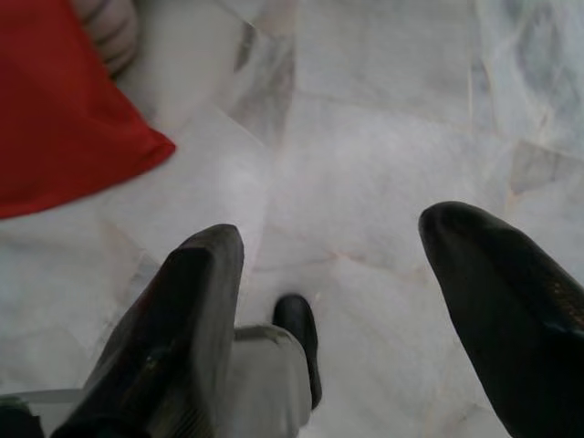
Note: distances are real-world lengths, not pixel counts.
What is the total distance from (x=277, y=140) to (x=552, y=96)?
50.0 cm

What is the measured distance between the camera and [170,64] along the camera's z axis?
724 millimetres

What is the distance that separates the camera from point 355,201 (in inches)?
25.66

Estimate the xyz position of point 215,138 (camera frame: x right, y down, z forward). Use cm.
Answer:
(-14.1, -14.3, 68.3)

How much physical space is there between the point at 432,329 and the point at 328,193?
0.965 feet

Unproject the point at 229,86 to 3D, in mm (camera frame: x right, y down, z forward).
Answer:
(-118, -245, 694)

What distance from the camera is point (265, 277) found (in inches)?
25.71

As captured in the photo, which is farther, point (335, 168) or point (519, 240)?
point (335, 168)

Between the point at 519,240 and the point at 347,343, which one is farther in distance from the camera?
the point at 347,343

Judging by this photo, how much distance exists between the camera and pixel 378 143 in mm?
659

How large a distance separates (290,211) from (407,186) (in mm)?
212

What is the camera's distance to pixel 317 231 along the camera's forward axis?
652 mm

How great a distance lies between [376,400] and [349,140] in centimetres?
45.5

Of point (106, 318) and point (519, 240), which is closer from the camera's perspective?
point (519, 240)

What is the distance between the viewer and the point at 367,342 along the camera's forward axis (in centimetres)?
62.8

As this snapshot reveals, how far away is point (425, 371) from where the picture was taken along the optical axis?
2.029 feet

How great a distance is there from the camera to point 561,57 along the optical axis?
660mm

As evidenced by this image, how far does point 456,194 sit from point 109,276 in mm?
646

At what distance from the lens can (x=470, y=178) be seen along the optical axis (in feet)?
2.11

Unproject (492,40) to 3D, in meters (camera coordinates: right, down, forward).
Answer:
(0.369, -0.320, 0.668)

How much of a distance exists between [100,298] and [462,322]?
719 mm
